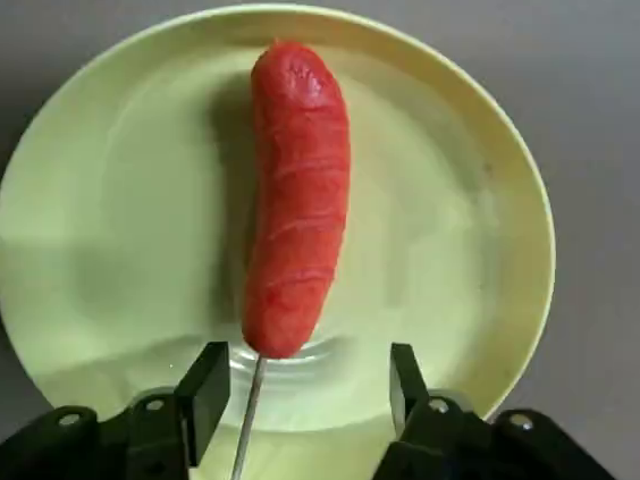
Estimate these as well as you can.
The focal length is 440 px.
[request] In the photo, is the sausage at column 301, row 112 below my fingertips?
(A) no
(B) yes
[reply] A
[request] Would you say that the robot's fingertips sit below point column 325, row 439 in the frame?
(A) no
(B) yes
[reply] A
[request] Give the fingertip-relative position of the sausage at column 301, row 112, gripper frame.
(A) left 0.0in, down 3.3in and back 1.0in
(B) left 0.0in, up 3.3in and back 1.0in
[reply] B
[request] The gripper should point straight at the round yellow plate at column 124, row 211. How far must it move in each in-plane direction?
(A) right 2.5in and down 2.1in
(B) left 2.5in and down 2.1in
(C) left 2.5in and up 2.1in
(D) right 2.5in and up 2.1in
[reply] C
